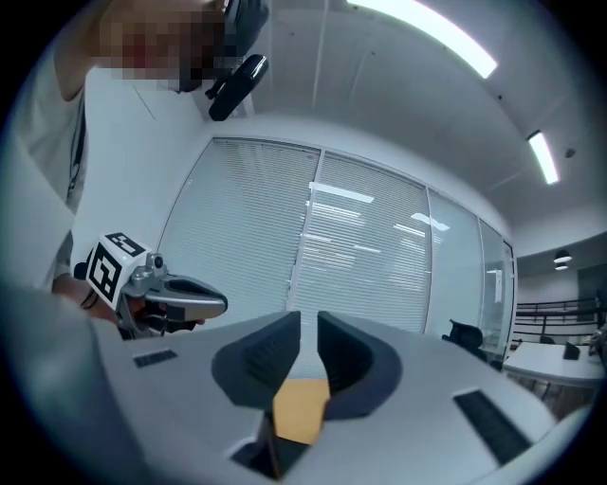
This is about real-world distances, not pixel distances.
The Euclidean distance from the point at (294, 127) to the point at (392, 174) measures 1.046 metres.
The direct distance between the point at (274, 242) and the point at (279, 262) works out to 0.141 metres.
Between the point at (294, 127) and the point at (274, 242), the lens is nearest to the point at (274, 242).
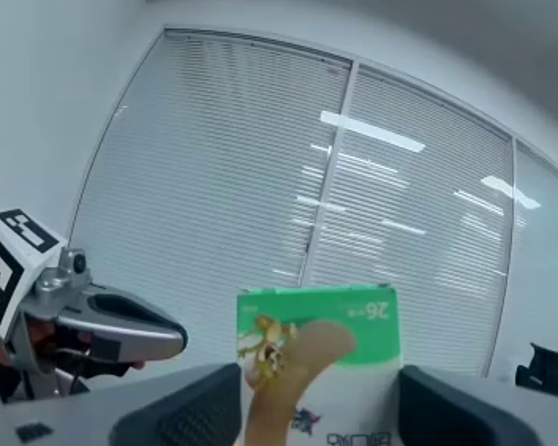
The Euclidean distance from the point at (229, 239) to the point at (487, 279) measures 1.296 metres.
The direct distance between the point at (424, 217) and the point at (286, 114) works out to 0.800 metres.
